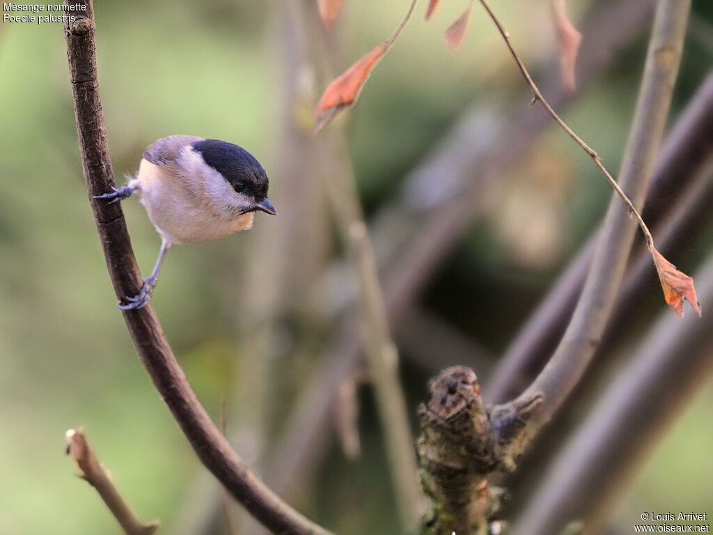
Q1. What is the true 3D distance from the withered leaf at [347, 86] to the marsh tit at [195, 194]? A rough figure will do.
A1. I'd say 10 centimeters.

Q2. How far does the withered leaf at [347, 86] lie from the point of view of this shot? A rough figure will do.
A2. Estimated at 39 centimeters.

Q3. Between the point at [156, 199] and the point at [101, 198], how far is it? A rough figure will do.
A3. Best guess: 8 centimeters.

Q4. Give me the depth of the marsh tit. A rough figure will do.
A4. It's roughly 46 centimeters from the lens.

Q5. distance camera the point at [76, 8]
A rough figure will do.
A5. It's 35 centimeters away.

Q6. In this picture, how far from the camera is the point at [156, 199]? A rough figure will do.
A6. The depth is 46 centimeters.

Q7. Distance from the point at [173, 374] to the point at [76, 8]? A rough figure will do.
A7. Estimated: 12 centimeters.

